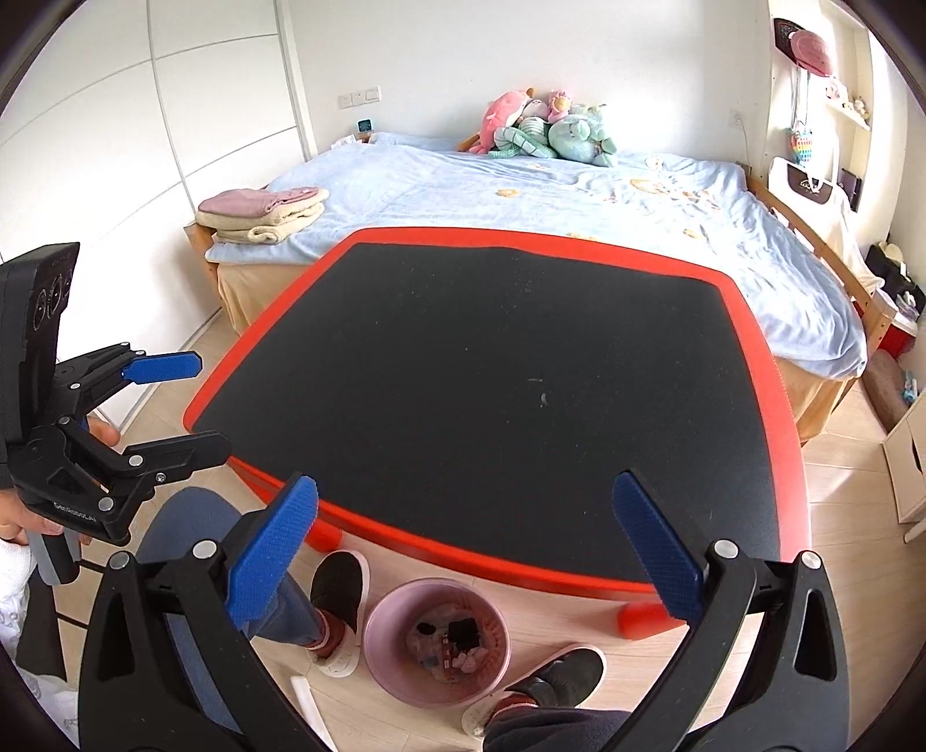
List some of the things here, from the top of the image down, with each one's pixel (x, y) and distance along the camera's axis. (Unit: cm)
- pink stuffed toy: [559, 102]; 110.0 cm
- pink stuffed toy: [506, 109]; 115.9 cm
- teal stuffed toy: [581, 136]; 104.0 cm
- folded blanket: [243, 202]; 79.0 cm
- light blue bedsheet: [704, 213]; 83.4 cm
- folded blanket: [281, 214]; 77.2 cm
- folded blanket: [272, 233]; 78.3 cm
- black shoe: [340, 588]; 59.6 cm
- pink plastic bucket: [387, 658]; 42.7 cm

